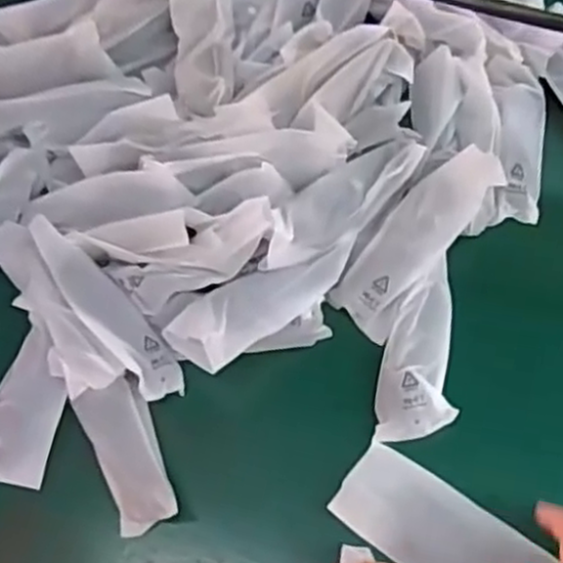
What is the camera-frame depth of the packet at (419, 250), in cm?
55.9
